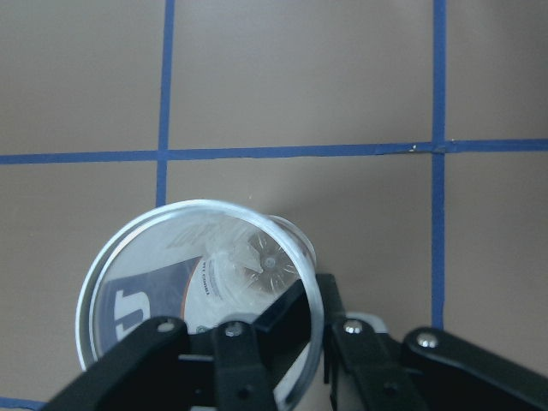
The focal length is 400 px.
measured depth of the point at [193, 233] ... 8 inches
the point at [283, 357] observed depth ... 5 inches
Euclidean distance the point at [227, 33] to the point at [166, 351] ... 13 inches
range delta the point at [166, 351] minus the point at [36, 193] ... -12 inches
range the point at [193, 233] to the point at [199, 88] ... 9 inches
